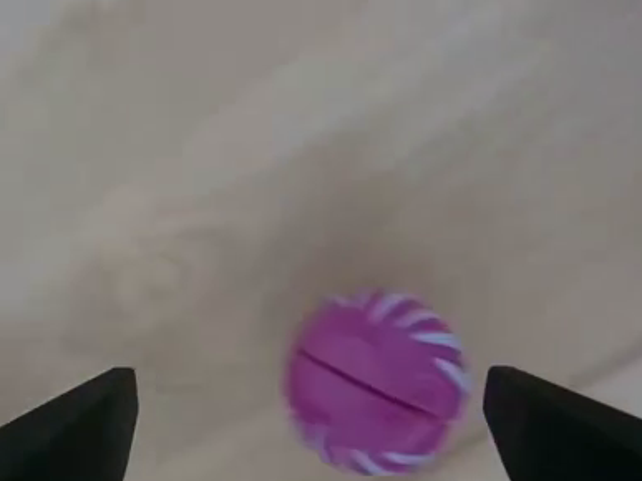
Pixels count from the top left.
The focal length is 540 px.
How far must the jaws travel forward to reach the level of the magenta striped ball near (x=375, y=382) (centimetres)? 3.2
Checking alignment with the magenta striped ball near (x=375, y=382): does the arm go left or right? right
